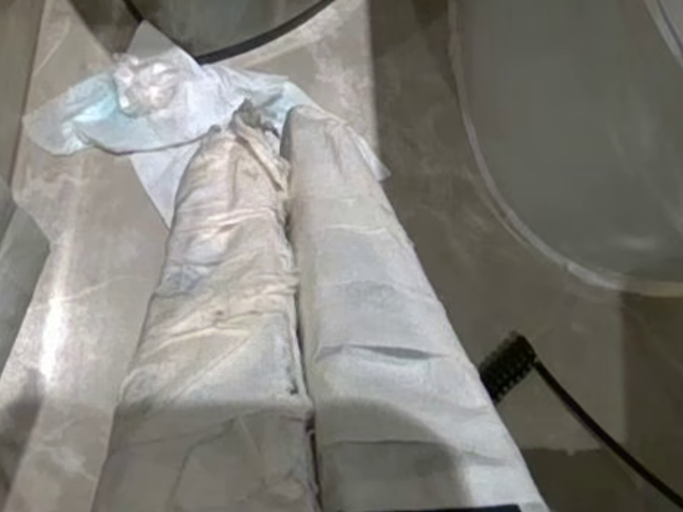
Question: Estimate how far from the lens the surface at (571,393) is.
A. 0.158 meters B. 0.444 meters C. 0.744 meters D. 0.265 meters
Answer: C. 0.744 meters

Question: Need depth of the surface at (670,222) from the camera.
A. 1.346 meters B. 0.639 meters C. 0.304 meters
Answer: B. 0.639 meters

Question: how far apart the surface at (571,393) and the surface at (99,356)
A. 0.607 meters B. 0.361 meters
Answer: B. 0.361 meters

